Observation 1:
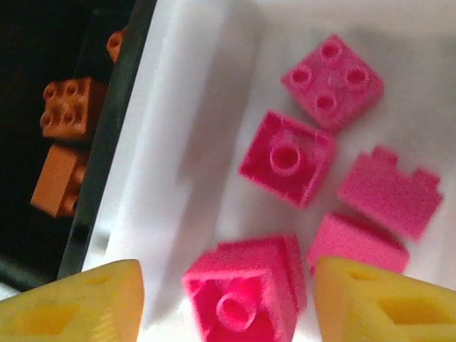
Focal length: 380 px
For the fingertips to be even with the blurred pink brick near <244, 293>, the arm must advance 1 in.
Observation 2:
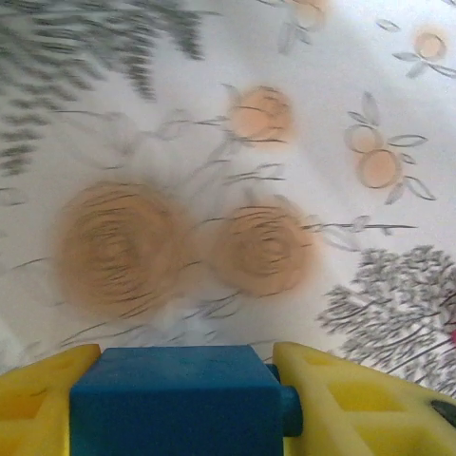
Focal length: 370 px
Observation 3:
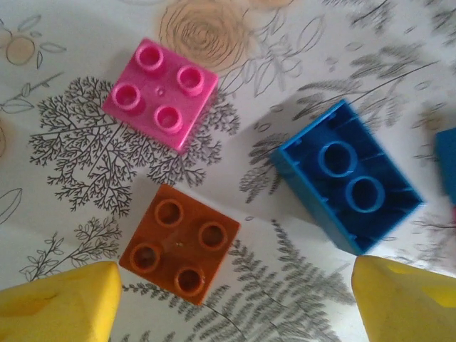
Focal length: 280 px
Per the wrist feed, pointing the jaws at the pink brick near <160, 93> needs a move up.
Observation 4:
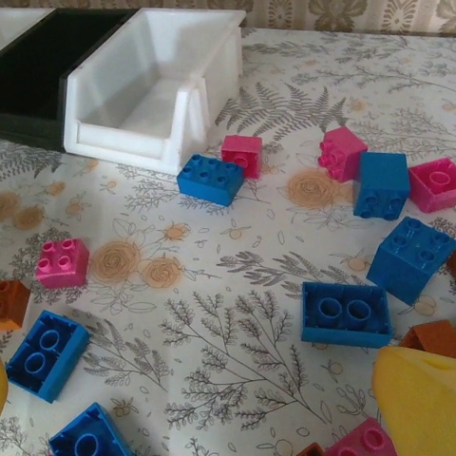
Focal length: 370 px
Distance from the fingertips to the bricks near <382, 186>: 9 in.
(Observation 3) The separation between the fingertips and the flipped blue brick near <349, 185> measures 2 in.
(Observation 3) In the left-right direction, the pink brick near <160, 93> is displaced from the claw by 1 in to the left.
